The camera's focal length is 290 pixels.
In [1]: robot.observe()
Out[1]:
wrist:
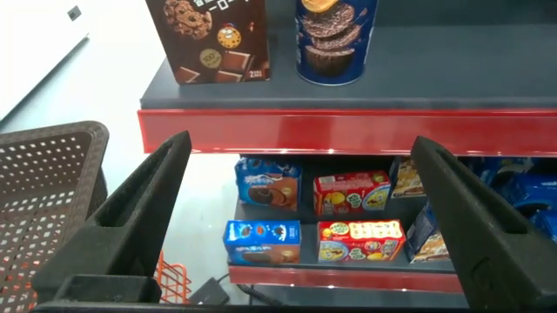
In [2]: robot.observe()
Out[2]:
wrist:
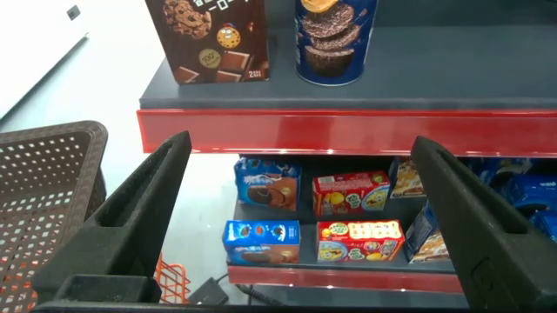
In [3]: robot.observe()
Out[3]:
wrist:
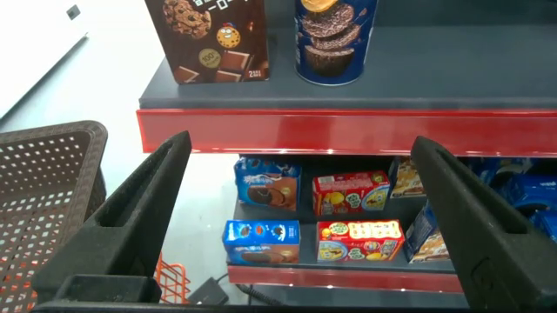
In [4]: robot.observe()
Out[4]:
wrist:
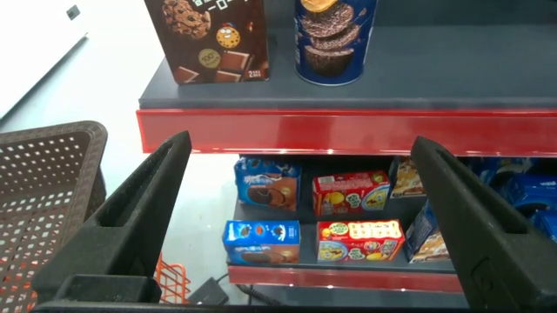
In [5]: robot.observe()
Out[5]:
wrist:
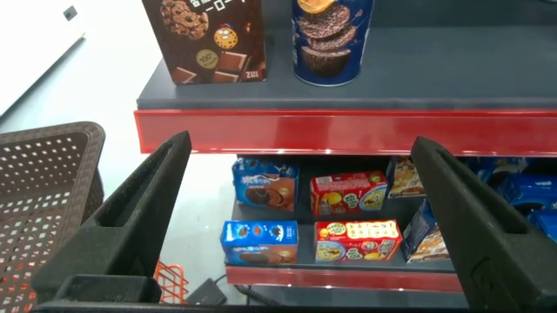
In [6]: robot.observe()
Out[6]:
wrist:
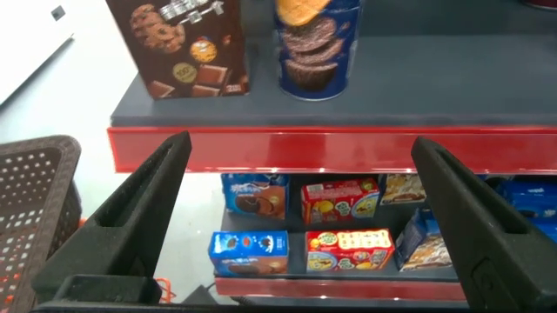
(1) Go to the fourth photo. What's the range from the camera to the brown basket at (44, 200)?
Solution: 33.0 cm
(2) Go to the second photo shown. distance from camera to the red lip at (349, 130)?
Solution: 23.4 cm
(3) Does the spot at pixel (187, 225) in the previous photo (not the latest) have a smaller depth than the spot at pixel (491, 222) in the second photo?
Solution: no
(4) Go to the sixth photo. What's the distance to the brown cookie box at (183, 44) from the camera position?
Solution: 20.2 cm
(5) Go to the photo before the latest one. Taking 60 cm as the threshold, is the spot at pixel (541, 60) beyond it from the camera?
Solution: no
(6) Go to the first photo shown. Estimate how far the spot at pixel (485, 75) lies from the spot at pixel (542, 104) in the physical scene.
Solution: 4.8 cm
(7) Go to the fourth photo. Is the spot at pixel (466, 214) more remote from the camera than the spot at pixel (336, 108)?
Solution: no
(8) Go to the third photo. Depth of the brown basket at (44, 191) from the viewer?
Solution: 33.7 cm
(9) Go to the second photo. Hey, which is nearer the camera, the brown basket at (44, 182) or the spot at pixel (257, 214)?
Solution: the brown basket at (44, 182)
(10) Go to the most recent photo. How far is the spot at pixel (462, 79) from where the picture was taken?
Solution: 24.7 cm
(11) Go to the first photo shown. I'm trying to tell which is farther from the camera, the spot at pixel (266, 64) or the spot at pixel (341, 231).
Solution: the spot at pixel (341, 231)
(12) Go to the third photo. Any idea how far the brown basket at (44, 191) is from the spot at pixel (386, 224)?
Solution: 48.8 cm
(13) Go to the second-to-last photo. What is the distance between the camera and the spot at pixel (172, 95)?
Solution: 24.4 cm
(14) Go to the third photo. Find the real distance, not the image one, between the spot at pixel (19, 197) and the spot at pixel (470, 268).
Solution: 45.2 cm
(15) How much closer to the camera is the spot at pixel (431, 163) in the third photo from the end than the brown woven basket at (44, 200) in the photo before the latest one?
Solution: 21.6 cm
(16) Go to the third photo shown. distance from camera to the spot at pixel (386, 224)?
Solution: 47.7 cm
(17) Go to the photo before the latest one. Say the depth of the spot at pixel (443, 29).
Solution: 30.6 cm
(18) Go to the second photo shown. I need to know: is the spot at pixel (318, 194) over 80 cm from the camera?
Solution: no
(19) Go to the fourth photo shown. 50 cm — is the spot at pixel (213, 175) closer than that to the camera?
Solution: no
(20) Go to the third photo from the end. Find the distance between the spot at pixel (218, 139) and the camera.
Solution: 24.5 cm
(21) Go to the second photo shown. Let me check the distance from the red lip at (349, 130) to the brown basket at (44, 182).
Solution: 35.2 cm
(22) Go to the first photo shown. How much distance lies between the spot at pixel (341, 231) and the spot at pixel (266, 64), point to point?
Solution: 32.8 cm
